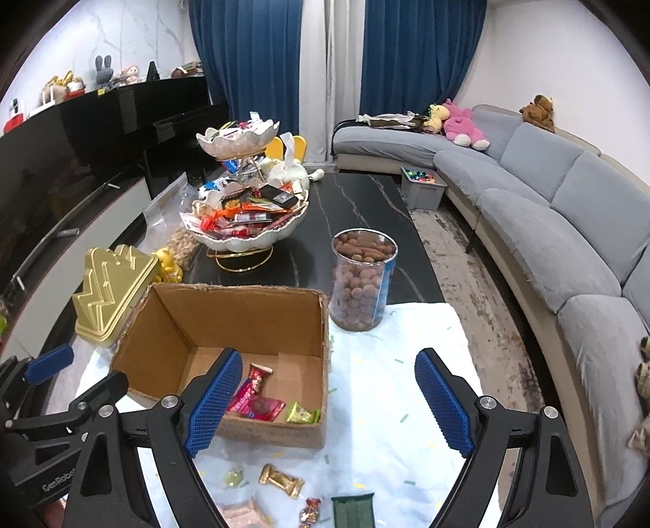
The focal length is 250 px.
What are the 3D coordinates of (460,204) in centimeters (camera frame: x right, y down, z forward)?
(78.2, -44.6, 129.7)

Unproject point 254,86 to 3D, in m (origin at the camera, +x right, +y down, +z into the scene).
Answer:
(-0.716, -1.872, 1.815)

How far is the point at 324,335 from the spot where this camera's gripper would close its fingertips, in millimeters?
106

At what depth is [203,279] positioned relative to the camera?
507 millimetres

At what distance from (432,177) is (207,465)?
185.7cm

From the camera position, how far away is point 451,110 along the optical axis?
178.7 centimetres

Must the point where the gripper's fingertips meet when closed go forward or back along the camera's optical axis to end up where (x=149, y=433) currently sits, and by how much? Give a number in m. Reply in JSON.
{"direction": "back", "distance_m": 0.078}

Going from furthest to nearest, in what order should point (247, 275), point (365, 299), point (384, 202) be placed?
1. point (384, 202)
2. point (247, 275)
3. point (365, 299)

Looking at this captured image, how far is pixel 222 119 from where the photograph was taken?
1.929 metres

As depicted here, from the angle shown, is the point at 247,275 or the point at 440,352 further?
the point at 247,275

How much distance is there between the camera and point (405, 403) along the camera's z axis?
12.44 inches

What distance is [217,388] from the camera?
0.276ft

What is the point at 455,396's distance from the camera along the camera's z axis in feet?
0.244

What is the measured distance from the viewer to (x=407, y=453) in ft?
0.855

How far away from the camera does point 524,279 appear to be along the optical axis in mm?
753

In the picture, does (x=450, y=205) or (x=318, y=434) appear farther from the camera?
(x=450, y=205)

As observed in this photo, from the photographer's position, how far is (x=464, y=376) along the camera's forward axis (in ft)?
1.117

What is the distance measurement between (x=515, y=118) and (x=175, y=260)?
2406 millimetres

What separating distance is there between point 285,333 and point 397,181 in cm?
177.2

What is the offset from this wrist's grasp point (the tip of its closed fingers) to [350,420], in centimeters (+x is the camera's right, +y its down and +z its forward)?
(2.9, 15.5, 17.2)

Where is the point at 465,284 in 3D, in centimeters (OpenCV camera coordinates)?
(65.1, 2.3, 107.0)

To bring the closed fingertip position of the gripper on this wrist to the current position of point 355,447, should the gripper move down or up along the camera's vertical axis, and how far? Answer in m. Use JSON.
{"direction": "down", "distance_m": 0.182}

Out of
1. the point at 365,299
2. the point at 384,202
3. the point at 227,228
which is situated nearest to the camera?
the point at 365,299

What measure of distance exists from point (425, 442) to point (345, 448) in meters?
0.110

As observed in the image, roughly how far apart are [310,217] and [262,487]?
0.639 m

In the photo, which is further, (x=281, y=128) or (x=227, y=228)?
(x=281, y=128)

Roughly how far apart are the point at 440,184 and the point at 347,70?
5.008ft
